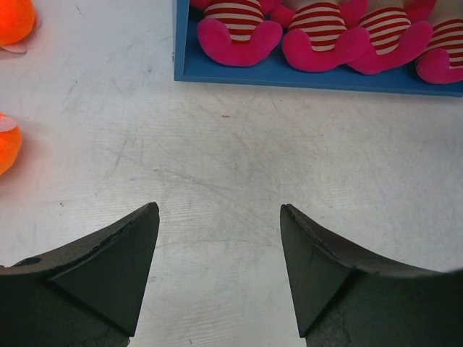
Operator: Seen from the reverse side of a transparent slide of this photo, which side of the plush toy at (235, 34) is the peach-headed toy at (19, 19) on: right or left?
[1] left
[2] right
Robot: [2] right
Operator: To bring the plush toy at (235, 34) into the middle of the view after focusing on the peach-headed toy at (19, 19), should I tell the operator to pan left or right?
[1] left
[2] right
Robot: [2] right
